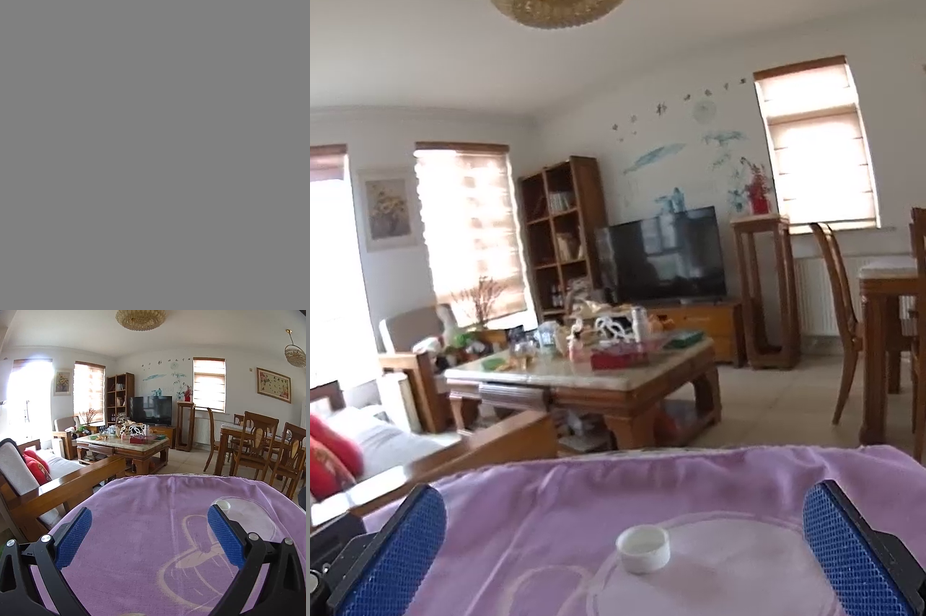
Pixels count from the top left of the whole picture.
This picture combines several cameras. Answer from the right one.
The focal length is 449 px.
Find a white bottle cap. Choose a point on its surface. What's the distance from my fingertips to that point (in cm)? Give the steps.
Where the fingertips would meet: pixel (622, 492), depth ~ 12.9 cm
White bottle cap: pixel (643, 548), depth ~ 27.5 cm
Ahead = object depth - fingertip depth = 27.5 - 12.9 = 14.6 cm
Right of the fingertips ~ 1.6 cm
Down from the fingertips ~ 8.0 cm
Total distance = sqrt(ahead**2 + right**2 + down**2) = sqrt(14.6**2 + 1.6**2 + 8.0**2) = 16.7 cm
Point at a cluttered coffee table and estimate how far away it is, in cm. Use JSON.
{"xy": [589, 378], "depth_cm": 192.2}
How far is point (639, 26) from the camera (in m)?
2.738
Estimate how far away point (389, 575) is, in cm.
7.6
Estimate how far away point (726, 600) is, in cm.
22.6
